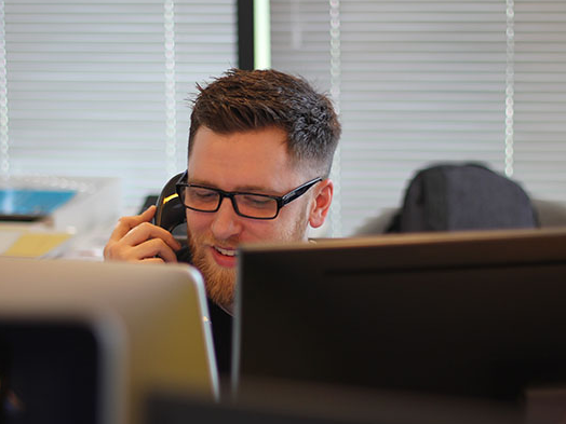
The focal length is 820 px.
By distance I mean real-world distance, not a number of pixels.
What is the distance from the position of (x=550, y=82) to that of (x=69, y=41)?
182 cm

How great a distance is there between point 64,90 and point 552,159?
188 cm

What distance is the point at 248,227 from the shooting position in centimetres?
156

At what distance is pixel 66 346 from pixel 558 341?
0.51 meters

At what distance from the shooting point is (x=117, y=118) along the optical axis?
313 cm

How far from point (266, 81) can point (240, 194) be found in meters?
0.27

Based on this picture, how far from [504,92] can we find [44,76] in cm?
175

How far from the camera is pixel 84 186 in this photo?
2780mm

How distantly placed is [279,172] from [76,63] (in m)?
1.78

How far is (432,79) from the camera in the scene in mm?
3091

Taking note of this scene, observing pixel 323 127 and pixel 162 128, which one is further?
pixel 162 128

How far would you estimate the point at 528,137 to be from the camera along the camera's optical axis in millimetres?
3113

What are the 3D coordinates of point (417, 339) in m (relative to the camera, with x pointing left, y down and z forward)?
(-0.14, 0.13, 0.83)

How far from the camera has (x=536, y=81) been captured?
10.1 ft

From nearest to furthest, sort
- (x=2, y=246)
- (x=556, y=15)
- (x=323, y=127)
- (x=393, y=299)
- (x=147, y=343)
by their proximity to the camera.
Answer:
(x=147, y=343) < (x=393, y=299) < (x=323, y=127) < (x=2, y=246) < (x=556, y=15)

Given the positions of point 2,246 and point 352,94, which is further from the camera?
point 352,94

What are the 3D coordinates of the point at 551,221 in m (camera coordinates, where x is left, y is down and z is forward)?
(-0.82, 0.03, 2.54)

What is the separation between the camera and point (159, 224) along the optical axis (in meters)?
1.72

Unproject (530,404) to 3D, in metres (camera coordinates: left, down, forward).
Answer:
(-0.26, 0.20, 0.86)

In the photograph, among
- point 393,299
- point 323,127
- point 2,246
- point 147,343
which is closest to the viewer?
point 147,343

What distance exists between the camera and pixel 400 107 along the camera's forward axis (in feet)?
10.2

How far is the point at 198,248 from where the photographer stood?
1597mm

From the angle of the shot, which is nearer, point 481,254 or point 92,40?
point 481,254
